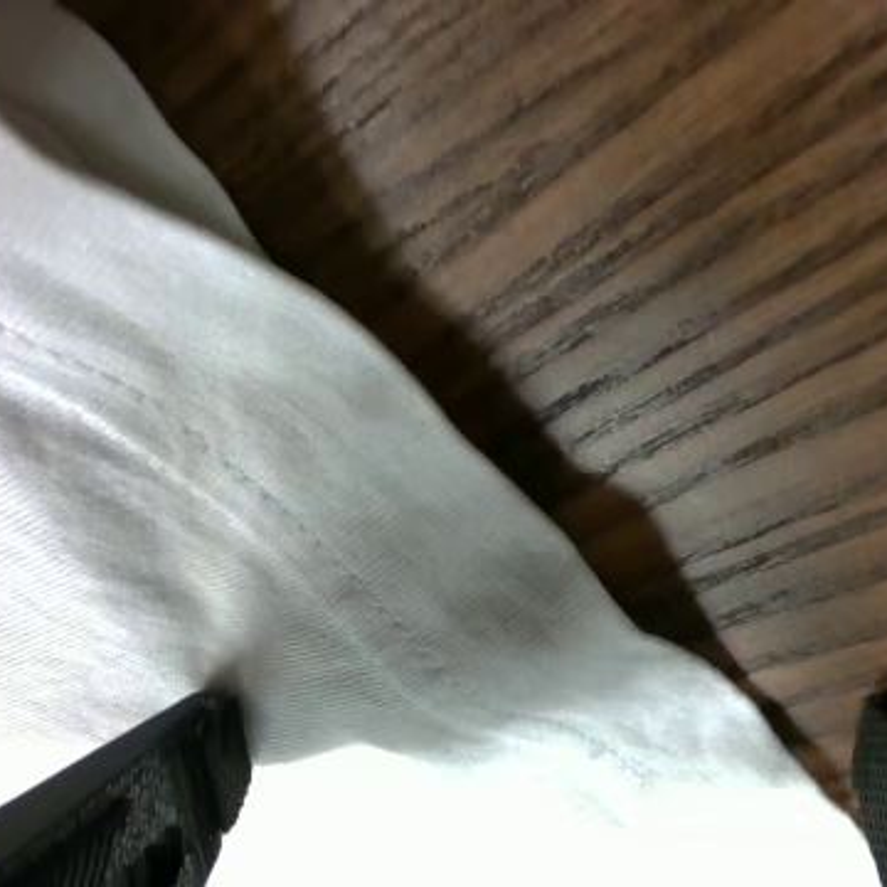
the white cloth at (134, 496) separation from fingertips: 5.3 cm
